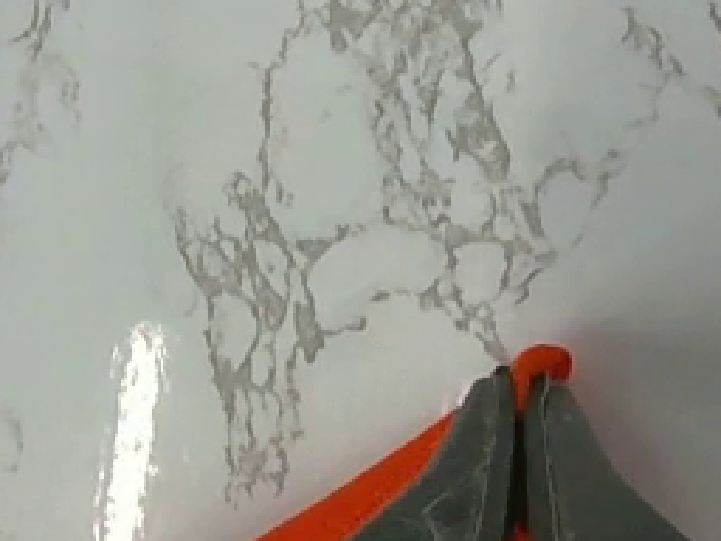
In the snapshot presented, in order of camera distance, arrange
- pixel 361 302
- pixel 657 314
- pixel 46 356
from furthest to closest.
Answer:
pixel 46 356
pixel 361 302
pixel 657 314

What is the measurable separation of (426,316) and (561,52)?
0.146 ft

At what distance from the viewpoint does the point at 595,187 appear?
15.5 cm

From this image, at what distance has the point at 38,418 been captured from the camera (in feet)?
0.679

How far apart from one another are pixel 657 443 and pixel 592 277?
2.5 cm

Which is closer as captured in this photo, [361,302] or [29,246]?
[361,302]

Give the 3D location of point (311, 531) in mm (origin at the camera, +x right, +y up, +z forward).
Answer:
(-7, -41, 177)

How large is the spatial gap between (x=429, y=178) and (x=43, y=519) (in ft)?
0.314

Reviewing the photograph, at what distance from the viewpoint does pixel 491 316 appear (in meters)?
0.163

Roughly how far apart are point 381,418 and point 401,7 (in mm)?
64

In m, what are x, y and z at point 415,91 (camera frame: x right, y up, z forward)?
(0.009, 0.027, 0.169)

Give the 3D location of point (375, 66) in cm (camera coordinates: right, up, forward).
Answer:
(0.3, 3.2, 17.3)

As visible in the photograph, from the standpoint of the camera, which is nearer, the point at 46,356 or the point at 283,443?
the point at 283,443

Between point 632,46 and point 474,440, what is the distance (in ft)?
0.217

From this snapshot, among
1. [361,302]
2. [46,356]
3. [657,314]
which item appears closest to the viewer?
[657,314]

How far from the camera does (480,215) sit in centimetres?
16.4

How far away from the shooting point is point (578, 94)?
0.513 ft

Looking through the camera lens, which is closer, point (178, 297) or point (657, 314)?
point (657, 314)

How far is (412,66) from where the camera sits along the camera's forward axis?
0.557 feet

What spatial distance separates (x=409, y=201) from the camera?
170 mm

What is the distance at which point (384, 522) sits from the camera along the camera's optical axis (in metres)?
0.097

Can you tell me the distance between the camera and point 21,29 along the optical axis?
20.9 centimetres
